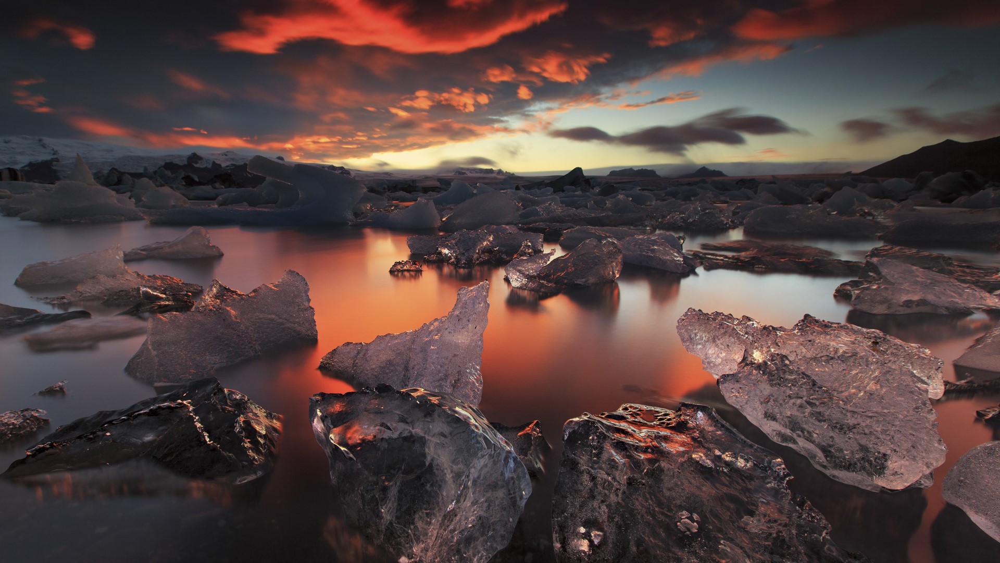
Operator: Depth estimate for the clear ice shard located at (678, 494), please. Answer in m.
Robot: 1.200 meters
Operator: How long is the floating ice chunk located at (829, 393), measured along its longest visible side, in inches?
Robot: 32.4 inches
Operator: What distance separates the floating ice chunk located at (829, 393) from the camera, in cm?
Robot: 149.8 centimeters
